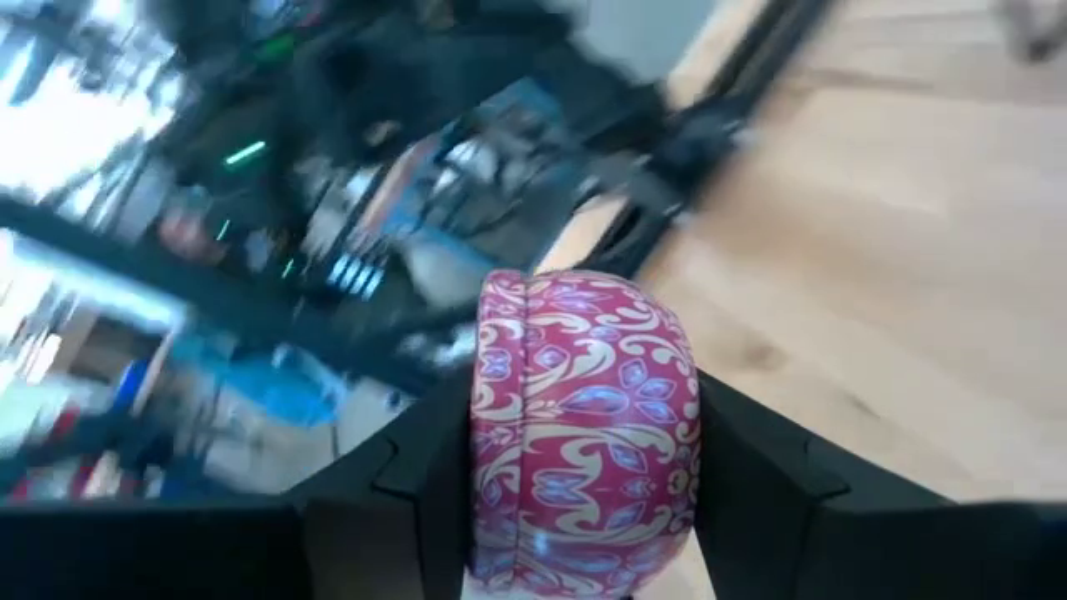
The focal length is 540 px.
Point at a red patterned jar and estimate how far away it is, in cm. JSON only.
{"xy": [584, 399], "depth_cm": 8.4}
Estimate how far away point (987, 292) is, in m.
0.35
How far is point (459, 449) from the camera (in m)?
0.08
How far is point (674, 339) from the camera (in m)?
0.10
